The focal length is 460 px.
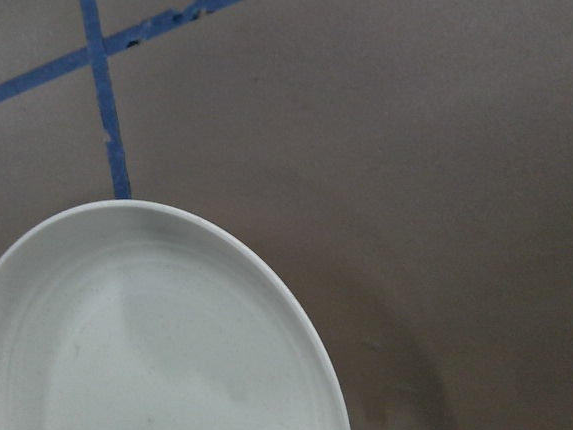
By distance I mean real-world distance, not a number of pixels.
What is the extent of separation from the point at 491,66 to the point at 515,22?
0.71 inches

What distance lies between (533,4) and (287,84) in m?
0.099

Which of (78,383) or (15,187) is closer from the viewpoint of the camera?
(78,383)

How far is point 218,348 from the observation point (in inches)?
8.12

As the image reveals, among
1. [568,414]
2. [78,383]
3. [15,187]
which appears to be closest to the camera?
[568,414]

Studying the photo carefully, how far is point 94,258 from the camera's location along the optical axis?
0.222m

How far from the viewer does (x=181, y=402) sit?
0.694ft

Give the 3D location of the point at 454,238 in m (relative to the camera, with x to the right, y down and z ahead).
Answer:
(0.066, 0.009, 0.181)

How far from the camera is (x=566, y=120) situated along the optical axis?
17.0 centimetres

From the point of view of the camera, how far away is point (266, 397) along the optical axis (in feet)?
0.647

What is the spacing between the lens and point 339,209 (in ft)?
0.640

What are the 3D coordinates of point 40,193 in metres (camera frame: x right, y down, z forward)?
(-0.132, -0.011, 0.247)

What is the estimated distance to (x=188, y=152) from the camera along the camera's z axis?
8.62 inches

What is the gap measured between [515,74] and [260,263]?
0.120m

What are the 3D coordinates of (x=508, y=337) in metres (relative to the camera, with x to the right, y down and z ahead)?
(0.083, 0.046, 0.173)

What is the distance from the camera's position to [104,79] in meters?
0.236

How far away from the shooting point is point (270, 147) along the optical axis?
0.675ft

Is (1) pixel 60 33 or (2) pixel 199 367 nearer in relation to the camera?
(2) pixel 199 367

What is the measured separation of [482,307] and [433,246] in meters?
0.029

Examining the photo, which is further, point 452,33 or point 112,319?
point 112,319

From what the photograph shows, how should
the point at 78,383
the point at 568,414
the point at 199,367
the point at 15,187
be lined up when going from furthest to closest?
the point at 15,187
the point at 78,383
the point at 199,367
the point at 568,414

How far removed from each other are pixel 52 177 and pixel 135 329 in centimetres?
9.4

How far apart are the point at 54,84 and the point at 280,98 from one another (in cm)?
12.9
